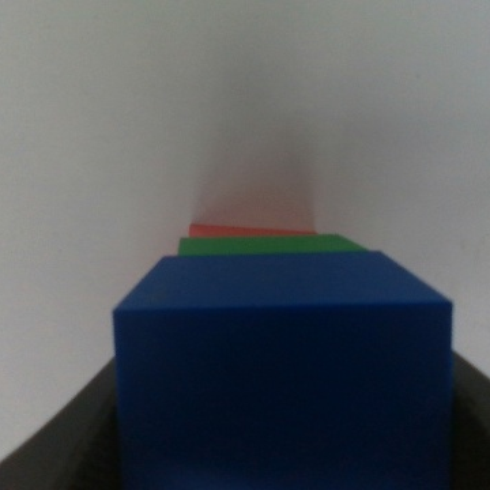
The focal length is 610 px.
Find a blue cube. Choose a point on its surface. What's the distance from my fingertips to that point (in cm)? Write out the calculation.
Where the fingertips would meet: at (279, 396), depth: about 11.9 cm
Blue cube: at (285, 368), depth: about 9.7 cm
Ahead = object depth - fingertip depth = 9.7 - 11.9 = -2.2 cm
Right of the fingertips: about 0.0 cm
Down from the fingertips: about -1.0 cm
Total distance = sqrt(ahead^2 + right^2 + down^2) = sqrt((-2.2)^2 + 0.0^2 + (-1.0)^2) = 2.4 cm
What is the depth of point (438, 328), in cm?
9.9
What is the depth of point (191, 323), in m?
0.10
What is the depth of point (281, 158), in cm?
23.8
